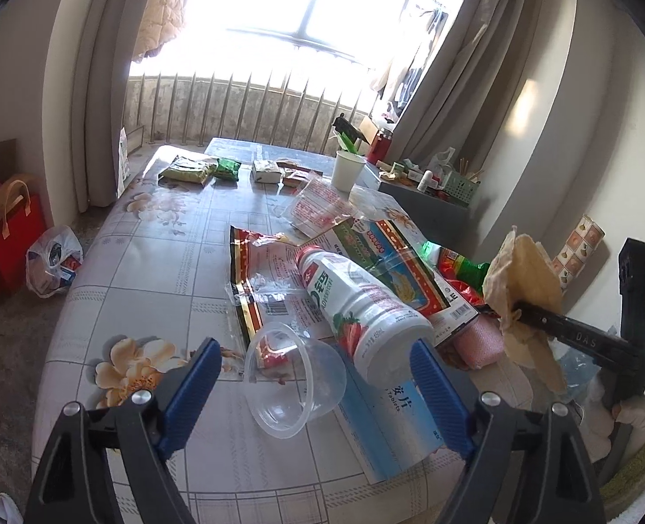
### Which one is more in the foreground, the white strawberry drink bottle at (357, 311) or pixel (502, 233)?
white strawberry drink bottle at (357, 311)

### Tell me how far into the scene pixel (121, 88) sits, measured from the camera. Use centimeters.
71.1

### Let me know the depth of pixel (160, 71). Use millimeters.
1472

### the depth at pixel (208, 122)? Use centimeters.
188.0

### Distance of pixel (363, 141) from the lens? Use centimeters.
163.7

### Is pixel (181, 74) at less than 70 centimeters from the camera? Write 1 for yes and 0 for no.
0

